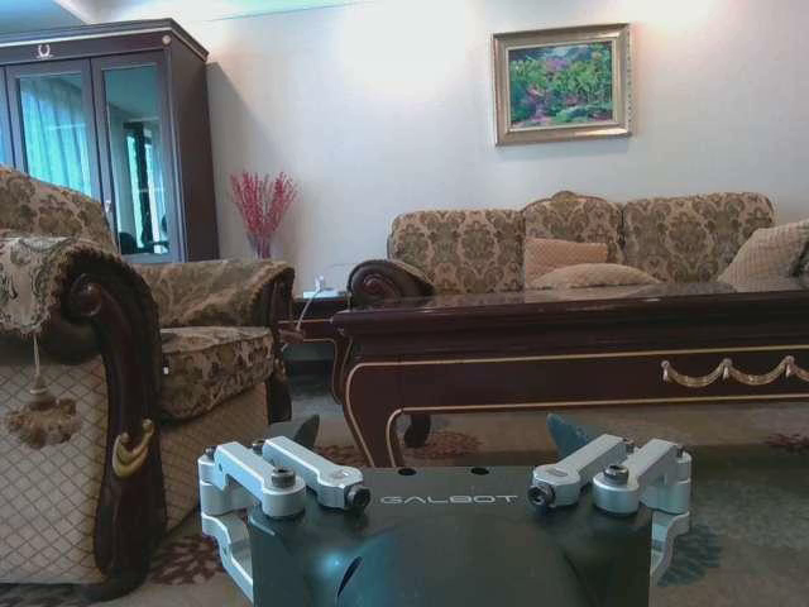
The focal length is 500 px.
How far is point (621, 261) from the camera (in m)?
2.68
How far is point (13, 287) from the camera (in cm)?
73.1
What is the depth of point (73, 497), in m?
0.88
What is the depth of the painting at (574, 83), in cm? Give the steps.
Actual span ≈ 77.3 cm
Edges: (496, 88), (629, 80)
Apparent span = √((629 − 496)² + (88 − 80)²) = 133 px
Depth = focal length × actual span ÷ apparent span = 500 × 77.3 ÷ 133 = 290.6 cm
